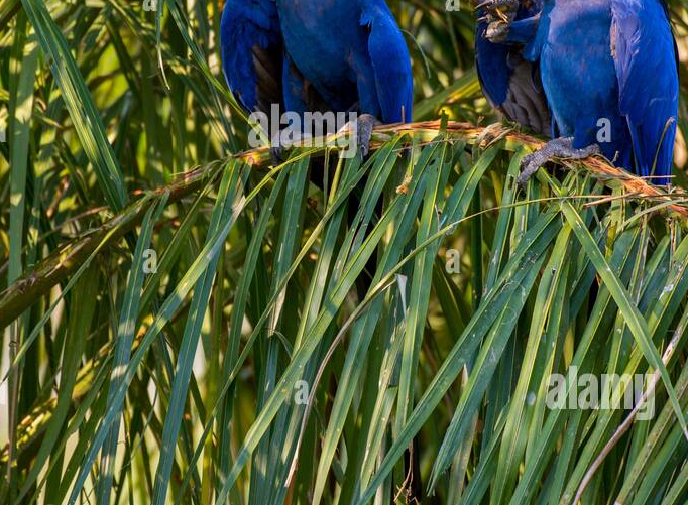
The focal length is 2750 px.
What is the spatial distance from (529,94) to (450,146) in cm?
189

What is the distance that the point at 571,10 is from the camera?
6144mm

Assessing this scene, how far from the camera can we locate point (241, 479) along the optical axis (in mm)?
5617

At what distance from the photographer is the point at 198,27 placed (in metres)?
7.09

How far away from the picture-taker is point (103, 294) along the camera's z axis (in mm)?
5568

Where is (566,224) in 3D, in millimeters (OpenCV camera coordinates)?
(337, -43, 4174)

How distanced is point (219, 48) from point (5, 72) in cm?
128

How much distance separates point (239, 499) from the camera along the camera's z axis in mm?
4816

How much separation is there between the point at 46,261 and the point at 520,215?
1242 mm

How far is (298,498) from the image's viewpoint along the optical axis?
15.4 feet

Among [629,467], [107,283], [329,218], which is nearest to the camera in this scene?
[629,467]

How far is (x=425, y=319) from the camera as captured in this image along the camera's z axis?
4104 millimetres

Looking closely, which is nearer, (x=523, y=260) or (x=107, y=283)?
(x=523, y=260)

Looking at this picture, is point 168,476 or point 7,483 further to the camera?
point 7,483

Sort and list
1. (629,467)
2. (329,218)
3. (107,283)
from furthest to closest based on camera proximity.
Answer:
(107,283), (329,218), (629,467)

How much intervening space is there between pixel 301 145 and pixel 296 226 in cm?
31

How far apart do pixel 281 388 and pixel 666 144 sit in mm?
2393

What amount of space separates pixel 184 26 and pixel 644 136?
1661 millimetres

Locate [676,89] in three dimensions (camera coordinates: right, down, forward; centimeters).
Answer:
(75, -37, 620)

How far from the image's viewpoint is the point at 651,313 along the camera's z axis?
3.96 meters

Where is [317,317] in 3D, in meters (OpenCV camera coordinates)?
(-0.04, 0.10, 4.17)

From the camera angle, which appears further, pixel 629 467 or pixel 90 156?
pixel 90 156

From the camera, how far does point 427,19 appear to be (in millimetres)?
8785
